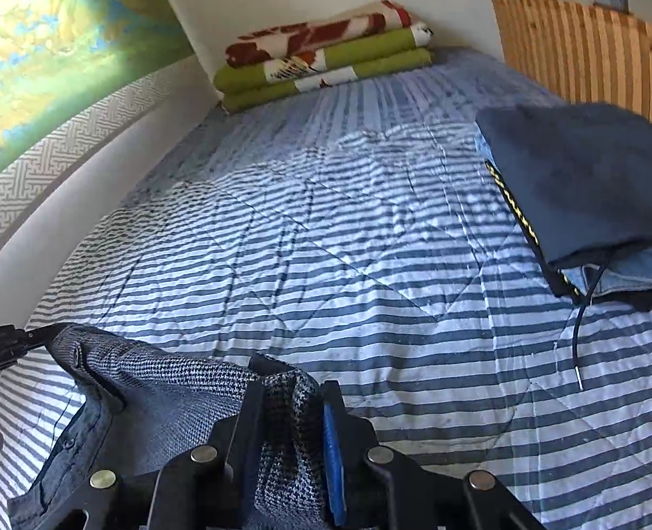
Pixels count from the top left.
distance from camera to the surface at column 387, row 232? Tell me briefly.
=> Looking through the camera, the surface at column 387, row 232 is about 16.5 inches away.
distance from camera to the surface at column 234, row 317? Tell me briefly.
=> Looking through the camera, the surface at column 234, row 317 is about 15.5 inches away.
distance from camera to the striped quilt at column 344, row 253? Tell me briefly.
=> Looking through the camera, the striped quilt at column 344, row 253 is about 16.2 inches away.
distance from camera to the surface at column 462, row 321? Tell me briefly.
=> Looking through the camera, the surface at column 462, row 321 is about 11.6 inches away.
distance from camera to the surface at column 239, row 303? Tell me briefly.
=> Looking through the camera, the surface at column 239, row 303 is about 16.1 inches away.
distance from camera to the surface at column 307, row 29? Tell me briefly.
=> Looking through the camera, the surface at column 307, row 29 is about 43.2 inches away.
